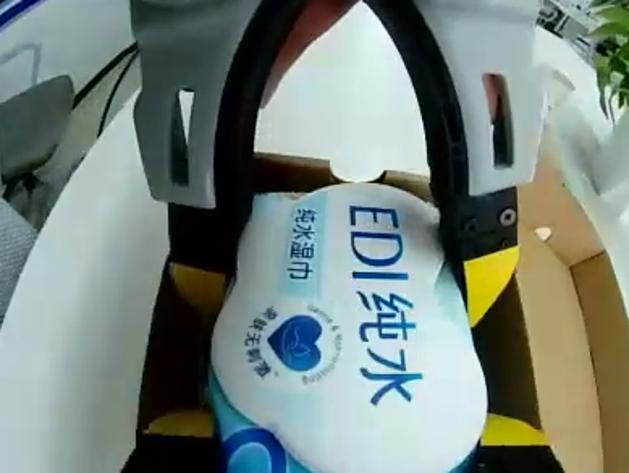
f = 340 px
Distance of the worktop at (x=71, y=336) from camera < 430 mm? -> yes
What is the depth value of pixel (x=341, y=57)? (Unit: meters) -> 0.418 m
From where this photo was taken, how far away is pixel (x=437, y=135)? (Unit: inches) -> 3.0 in
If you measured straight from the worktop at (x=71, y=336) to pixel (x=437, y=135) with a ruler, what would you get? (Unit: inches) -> 9.3 in
